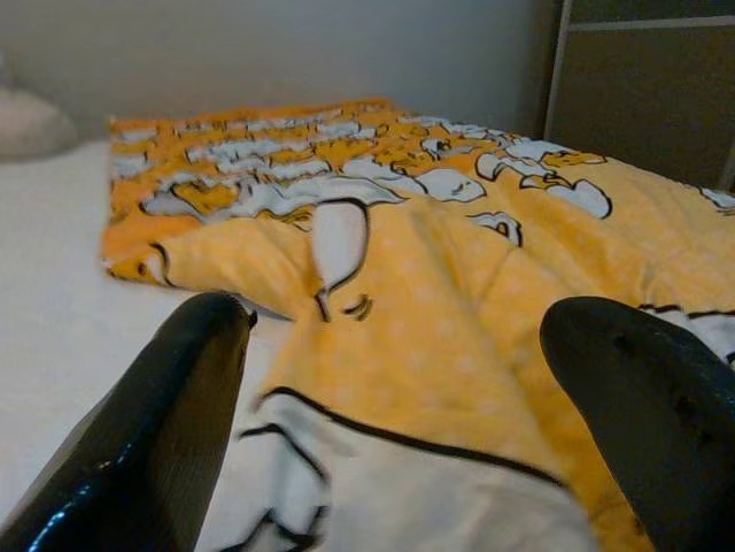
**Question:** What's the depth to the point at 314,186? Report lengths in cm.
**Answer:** About 70.3 cm from the camera.

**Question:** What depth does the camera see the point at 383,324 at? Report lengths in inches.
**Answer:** Around 12.1 in.

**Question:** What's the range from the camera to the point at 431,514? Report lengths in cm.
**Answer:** Close to 24.1 cm.

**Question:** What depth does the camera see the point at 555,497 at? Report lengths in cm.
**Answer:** It's roughly 24.3 cm from the lens.

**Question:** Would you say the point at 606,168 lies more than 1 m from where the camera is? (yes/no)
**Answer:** No.

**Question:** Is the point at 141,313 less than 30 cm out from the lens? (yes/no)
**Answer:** No.

